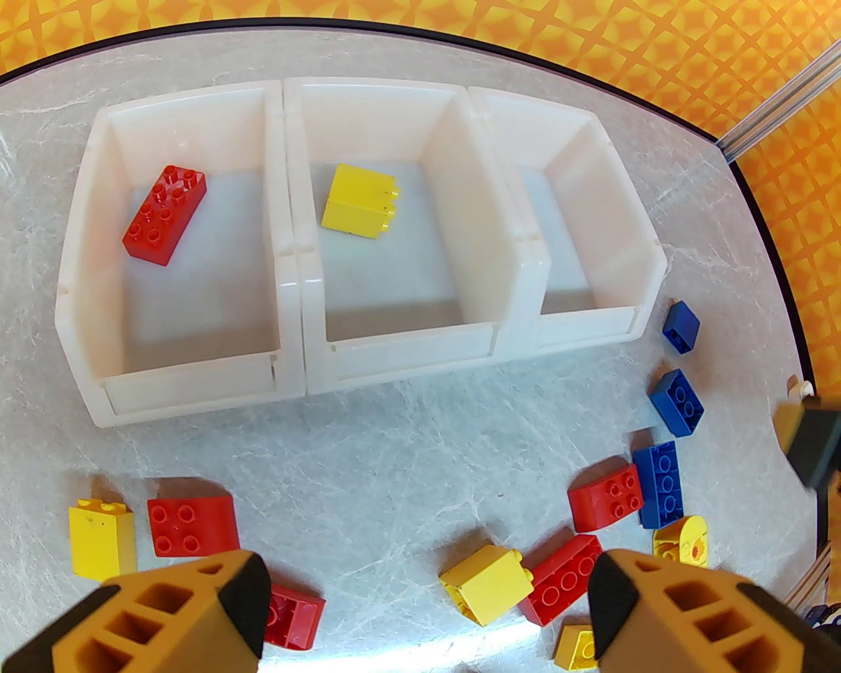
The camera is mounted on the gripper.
sideways move needed to align with the yellow brick @ (489, 583), in mm? Reply in plain English.

47 millimeters to the right to line up with the yellow brick @ (489, 583).

sideways move needed to align with the studs-up red brick @ (600, 503), in mm? Reply in plain English.

132 millimeters to the right to line up with the studs-up red brick @ (600, 503).

sideways move needed to align with the red lego @ (153, 234), in mm? Reply in plain English.

148 millimeters to the left to line up with the red lego @ (153, 234).

The yellow brick @ (489, 583) - up or down from the gripper's centerline in the wrist image? Reply in plain English.

Down, in the camera frame.

For the red lego @ (153, 234), give the up-or-down offset from the gripper's boresight in the wrist image. (in mm) Reply in plain English.

Estimate: 45 millimeters up.

